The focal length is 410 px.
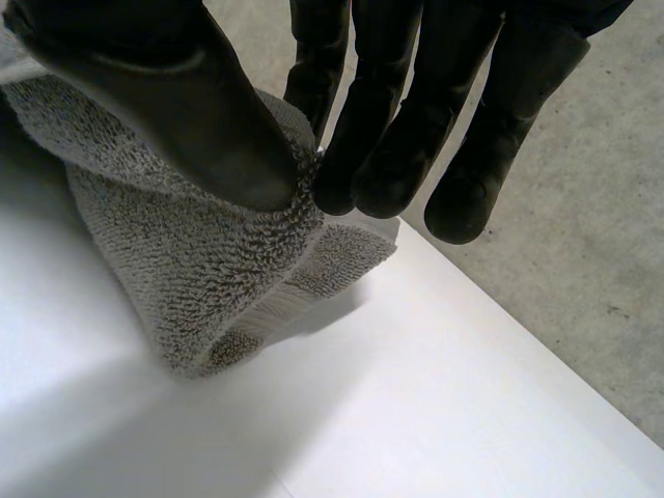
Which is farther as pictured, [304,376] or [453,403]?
[453,403]

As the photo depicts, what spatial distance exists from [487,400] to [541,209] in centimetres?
35.7

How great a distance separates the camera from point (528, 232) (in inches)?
24.51

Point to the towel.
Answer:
(197, 260)

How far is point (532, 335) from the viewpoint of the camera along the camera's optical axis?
2.076ft

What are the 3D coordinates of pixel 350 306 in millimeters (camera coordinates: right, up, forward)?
(19, -52, 350)

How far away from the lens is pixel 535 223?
61.6cm

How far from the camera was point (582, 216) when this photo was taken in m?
0.59

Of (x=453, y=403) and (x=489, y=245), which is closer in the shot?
(x=453, y=403)

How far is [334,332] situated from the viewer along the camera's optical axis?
30.6 centimetres

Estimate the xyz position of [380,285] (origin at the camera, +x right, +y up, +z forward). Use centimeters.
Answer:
(5.4, -4.2, 42.5)

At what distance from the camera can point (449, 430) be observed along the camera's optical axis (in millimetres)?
301

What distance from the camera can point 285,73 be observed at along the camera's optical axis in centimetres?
78.4

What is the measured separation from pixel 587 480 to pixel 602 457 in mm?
82

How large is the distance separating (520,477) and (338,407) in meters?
0.17

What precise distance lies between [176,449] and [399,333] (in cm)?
23.3

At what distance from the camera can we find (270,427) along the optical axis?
0.21m

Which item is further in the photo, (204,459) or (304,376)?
(304,376)
